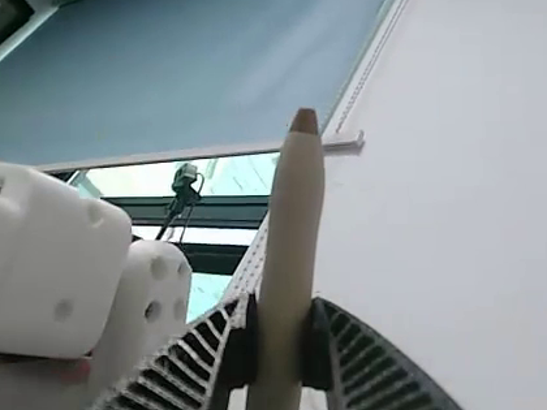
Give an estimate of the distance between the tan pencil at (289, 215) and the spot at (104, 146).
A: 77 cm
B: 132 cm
B
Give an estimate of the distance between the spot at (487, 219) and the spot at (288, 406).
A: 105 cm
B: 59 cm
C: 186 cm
B
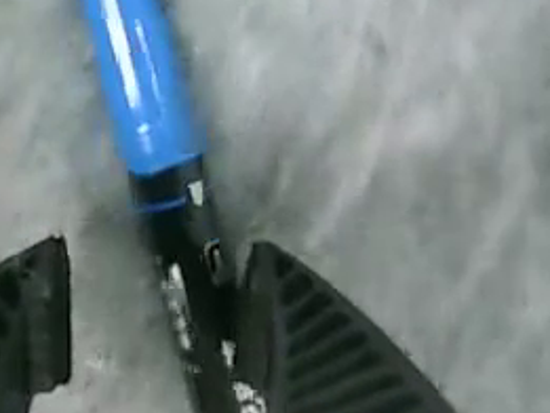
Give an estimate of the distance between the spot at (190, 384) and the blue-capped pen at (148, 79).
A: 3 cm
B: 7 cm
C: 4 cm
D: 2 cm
C
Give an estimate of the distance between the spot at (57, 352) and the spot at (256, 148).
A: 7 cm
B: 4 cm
B
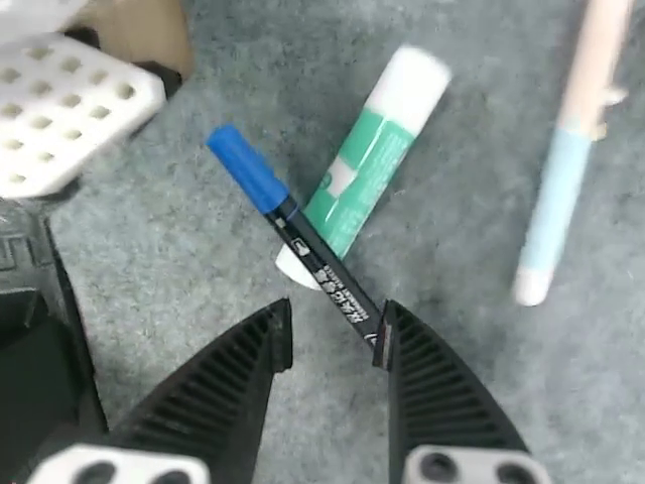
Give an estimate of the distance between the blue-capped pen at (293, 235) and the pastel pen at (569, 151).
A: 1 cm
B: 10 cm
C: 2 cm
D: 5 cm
B
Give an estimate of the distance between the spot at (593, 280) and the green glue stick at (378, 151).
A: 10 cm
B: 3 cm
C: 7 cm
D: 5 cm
A
